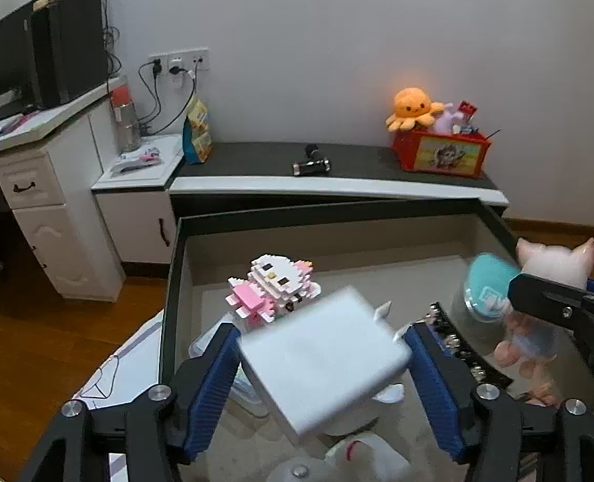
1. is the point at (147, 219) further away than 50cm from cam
Yep.
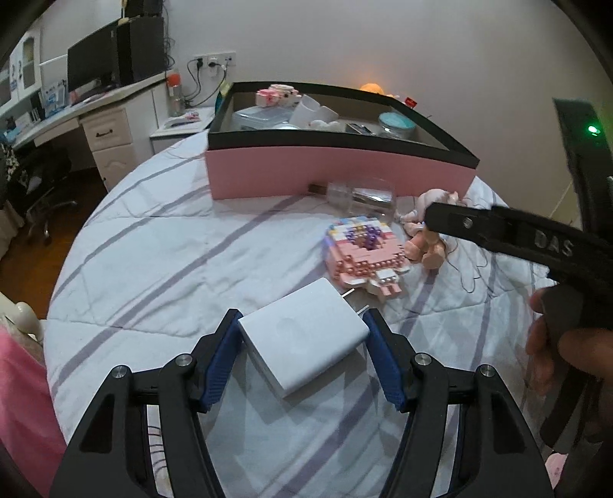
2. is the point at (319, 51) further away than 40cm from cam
Yep.
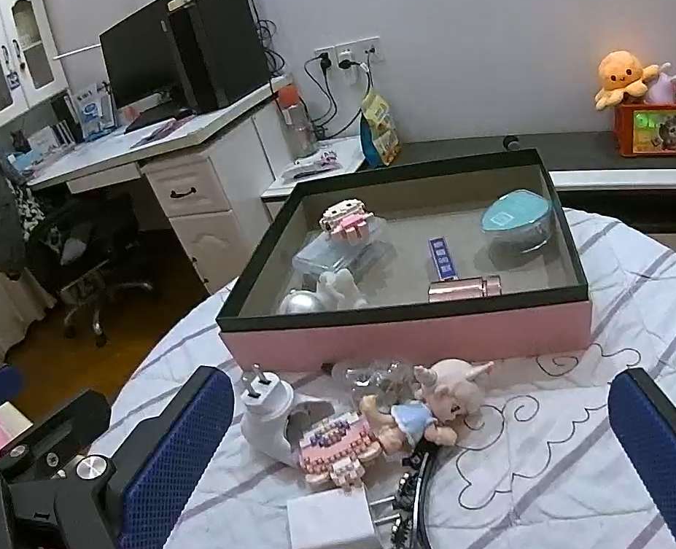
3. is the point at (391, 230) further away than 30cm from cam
Yep.
